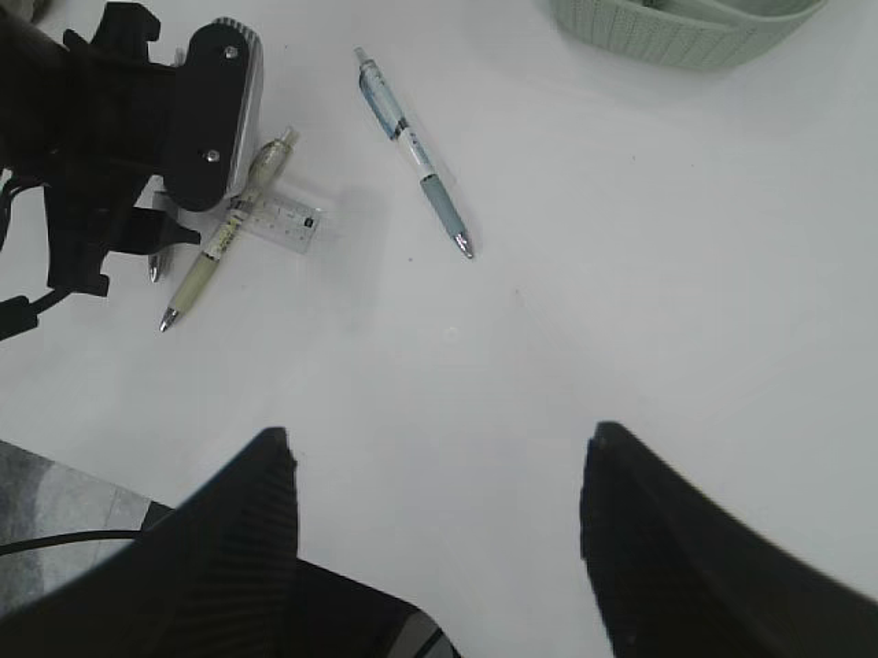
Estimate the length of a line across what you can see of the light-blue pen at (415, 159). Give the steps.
True size ≈ 15.2 cm
Edge pixels: (355, 53), (471, 258)
Apparent size = sqrt((471 - 355)^2 + (258 - 53)^2) = 236 px
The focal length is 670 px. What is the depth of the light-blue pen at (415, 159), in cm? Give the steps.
Distance = focal length * true size / apparent size = 670 * 15.2 / 236 = 43.2 cm
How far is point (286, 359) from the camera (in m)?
0.41
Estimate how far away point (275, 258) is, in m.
0.42
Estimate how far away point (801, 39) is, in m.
0.40
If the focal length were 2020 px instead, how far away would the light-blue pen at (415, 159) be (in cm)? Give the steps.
Distance = focal length * true size / apparent size = 2020 * 15.2 / 236 = 130.1 cm
